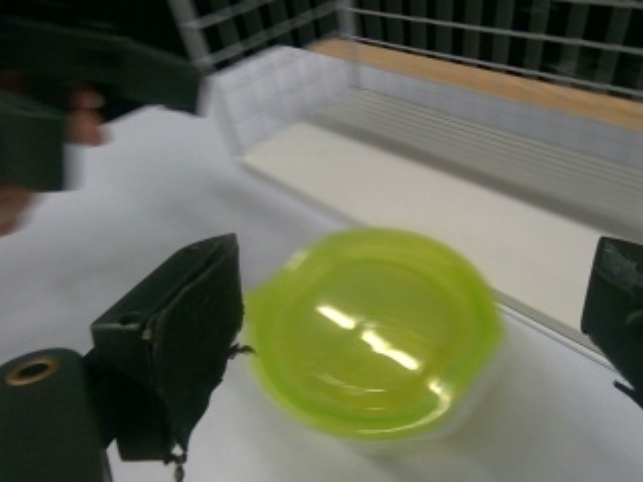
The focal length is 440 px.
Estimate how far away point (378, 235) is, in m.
0.220
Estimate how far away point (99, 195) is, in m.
0.386
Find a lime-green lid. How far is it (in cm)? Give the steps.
Location: (374, 334)
Edge pixels: (292, 413), (453, 252)
Size in the image = √((453 − 292)² + (413 − 252)²) = 228 px
Physical size ≈ 9.9 cm
Depth = focal length × physical size / size in the image = 440 × 9.9 / 228 = 19.1 cm
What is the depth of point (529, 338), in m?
0.239
